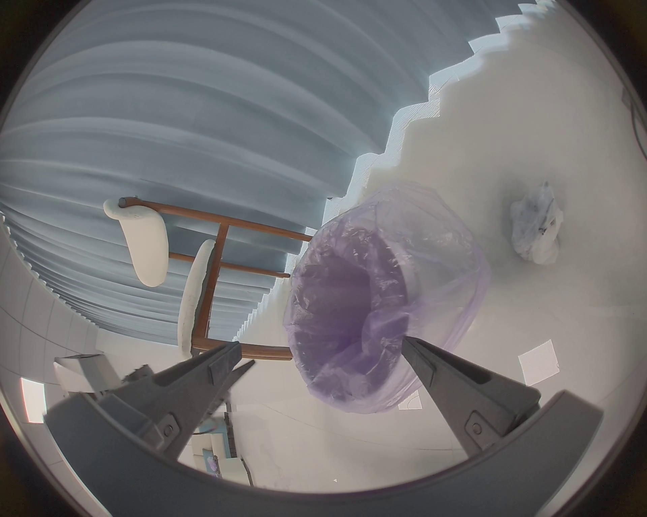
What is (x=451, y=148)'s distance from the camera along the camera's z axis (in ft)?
1.05

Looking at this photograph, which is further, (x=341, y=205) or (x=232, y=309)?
(x=232, y=309)

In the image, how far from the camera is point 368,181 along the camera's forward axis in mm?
567

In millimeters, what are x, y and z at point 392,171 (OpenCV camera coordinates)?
(210, -261, 478)

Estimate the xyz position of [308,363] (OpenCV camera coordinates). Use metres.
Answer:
(-0.020, 0.149, 0.223)

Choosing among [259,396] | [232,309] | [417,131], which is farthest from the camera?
[232,309]

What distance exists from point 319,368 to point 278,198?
0.56m

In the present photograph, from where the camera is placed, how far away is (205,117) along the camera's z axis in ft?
1.06

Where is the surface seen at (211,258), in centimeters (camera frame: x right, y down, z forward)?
(-32.5, 0.2, 45.5)

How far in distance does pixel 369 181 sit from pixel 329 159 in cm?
15.6

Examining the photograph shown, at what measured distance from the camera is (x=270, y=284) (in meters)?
1.07

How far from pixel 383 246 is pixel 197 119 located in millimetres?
536

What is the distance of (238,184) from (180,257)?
44.3cm

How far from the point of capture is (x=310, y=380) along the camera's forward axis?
0.20 m

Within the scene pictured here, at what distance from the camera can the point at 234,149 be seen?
1.291ft

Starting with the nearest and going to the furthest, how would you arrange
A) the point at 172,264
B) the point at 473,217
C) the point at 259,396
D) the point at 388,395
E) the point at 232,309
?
the point at 388,395, the point at 473,217, the point at 172,264, the point at 259,396, the point at 232,309

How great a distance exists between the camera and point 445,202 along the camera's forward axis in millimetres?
328

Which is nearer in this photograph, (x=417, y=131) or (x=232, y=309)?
(x=417, y=131)

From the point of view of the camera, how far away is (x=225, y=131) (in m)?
0.36

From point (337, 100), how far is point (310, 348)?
0.55m

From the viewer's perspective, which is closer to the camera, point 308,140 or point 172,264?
point 308,140

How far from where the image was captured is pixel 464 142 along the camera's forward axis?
0.29 m

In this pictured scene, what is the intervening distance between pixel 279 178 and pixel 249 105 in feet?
0.86
